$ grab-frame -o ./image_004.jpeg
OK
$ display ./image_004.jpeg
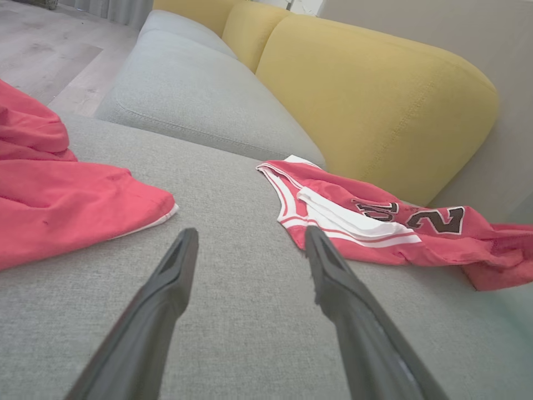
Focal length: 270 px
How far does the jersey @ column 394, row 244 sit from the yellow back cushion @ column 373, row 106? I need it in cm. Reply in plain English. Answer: Measured in 3D, the distance from the yellow back cushion @ column 373, row 106 to the jersey @ column 394, row 244 is 48.2 cm.
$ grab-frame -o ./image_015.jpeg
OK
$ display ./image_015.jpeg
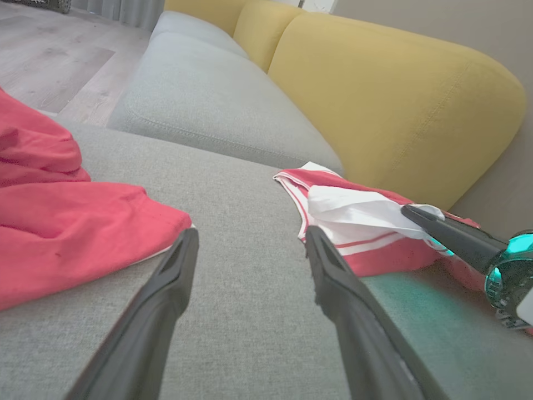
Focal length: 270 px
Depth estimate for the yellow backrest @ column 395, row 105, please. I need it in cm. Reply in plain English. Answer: The distance between the camera and the yellow backrest @ column 395, row 105 comes out to 66.7 cm.
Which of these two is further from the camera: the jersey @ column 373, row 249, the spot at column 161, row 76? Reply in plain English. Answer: Between the jersey @ column 373, row 249 and the spot at column 161, row 76, the more distant from the lens is the spot at column 161, row 76.
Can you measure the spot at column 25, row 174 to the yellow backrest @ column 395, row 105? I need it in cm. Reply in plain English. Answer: The spot at column 25, row 174 and the yellow backrest @ column 395, row 105 sit about 71.3 cm from each other.
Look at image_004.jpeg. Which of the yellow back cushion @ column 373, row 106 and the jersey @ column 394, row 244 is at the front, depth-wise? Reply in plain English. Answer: Comparing the yellow back cushion @ column 373, row 106 and the jersey @ column 394, row 244, the smaller distance from the camera belongs to the jersey.
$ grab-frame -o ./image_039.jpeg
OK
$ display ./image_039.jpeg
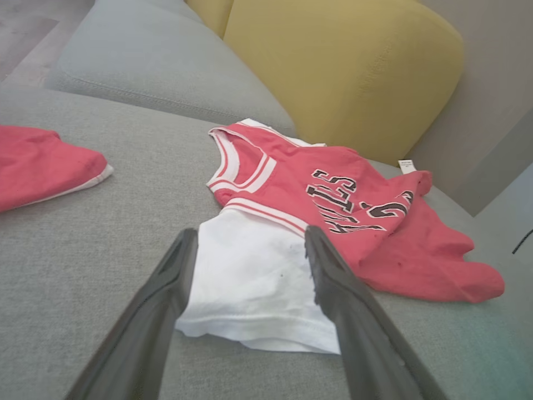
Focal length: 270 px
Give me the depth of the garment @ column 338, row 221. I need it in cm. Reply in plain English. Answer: From the lens, the garment @ column 338, row 221 is about 29.4 cm away.
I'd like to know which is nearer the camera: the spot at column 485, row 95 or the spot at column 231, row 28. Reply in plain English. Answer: Comparing the spot at column 485, row 95 with the spot at column 231, row 28, the nearer to the camera is the spot at column 485, row 95.
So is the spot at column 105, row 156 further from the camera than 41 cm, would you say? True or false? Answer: False.
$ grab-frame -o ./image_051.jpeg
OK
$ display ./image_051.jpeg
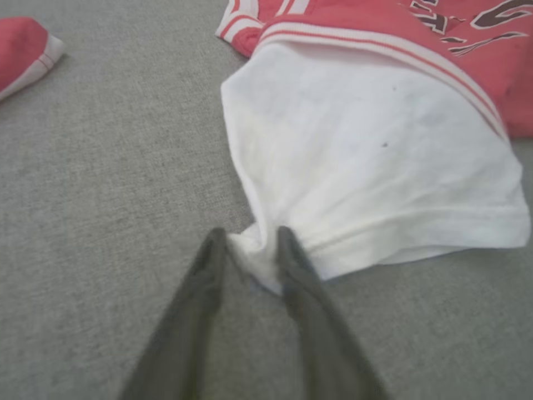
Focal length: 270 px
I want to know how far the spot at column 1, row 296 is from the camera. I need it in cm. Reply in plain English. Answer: Measured from the camera, the spot at column 1, row 296 is 7.7 cm away.
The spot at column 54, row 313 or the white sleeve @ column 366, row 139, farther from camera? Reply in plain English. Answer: In this photo, of the spot at column 54, row 313 and the white sleeve @ column 366, row 139, the more distant one is the white sleeve @ column 366, row 139.
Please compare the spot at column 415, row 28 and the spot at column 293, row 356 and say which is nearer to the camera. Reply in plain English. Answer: Between the spot at column 415, row 28 and the spot at column 293, row 356, the lens is nearest to the spot at column 293, row 356.
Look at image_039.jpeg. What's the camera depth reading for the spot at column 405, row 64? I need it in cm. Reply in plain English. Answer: The spot at column 405, row 64 is at a depth of 60.9 cm.
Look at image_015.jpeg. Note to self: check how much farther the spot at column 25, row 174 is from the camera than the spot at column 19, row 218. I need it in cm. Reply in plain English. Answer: Relative to the spot at column 19, row 218, the spot at column 25, row 174 is further back by 2.3 cm.
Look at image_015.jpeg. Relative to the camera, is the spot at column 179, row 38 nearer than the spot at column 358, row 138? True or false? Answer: False.
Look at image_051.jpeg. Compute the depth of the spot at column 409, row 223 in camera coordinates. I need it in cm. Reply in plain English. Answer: Judging by eye, the spot at column 409, row 223 is 10.7 cm from the camera.
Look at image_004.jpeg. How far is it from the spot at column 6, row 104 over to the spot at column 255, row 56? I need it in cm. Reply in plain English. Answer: The distance separating the spot at column 6, row 104 and the spot at column 255, row 56 is roughly 155.7 cm.
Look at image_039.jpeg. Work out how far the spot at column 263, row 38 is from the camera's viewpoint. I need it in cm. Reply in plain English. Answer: From where the picture was taken, the spot at column 263, row 38 is about 102.8 cm away.
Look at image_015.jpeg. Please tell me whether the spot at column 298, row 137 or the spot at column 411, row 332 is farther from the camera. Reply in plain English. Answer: Of the two, the spot at column 298, row 137 and the spot at column 411, row 332, the farther is the spot at column 298, row 137.
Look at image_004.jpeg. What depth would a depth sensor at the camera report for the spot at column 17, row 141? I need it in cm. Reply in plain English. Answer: The distance between the lens and the spot at column 17, row 141 is 18.9 cm.
